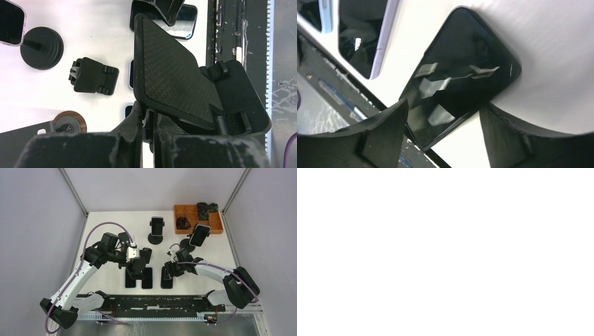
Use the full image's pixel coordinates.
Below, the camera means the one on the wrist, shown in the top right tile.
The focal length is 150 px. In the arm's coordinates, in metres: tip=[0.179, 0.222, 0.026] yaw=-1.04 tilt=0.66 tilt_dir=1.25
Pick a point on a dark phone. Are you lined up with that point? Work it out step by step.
Dark phone: pixel (461, 70)
Spot straight below the gripper: (446, 98)
Error right in the image ≈ 0.016 m
Error up in the image ≈ 0.033 m
Image right, in the arm's axes = (cos(yaw), sin(yaw)) = (cos(-1.04), sin(-1.04)) = (0.506, -0.862)
Image up, in the arm's axes = (-sin(yaw), cos(yaw)) = (0.862, 0.506)
Move = error right · image right + error up · image up = 0.016 · (0.506, -0.862) + 0.033 · (0.862, 0.506) = (0.037, 0.003) m
Goal = tip + move = (0.179, 0.222) + (0.037, 0.003) = (0.216, 0.225) m
Length of the move = √(0.037² + 0.003²) = 0.037 m
Lined up (within 0.02 m)? 0.037 ≥ 0.02, so no
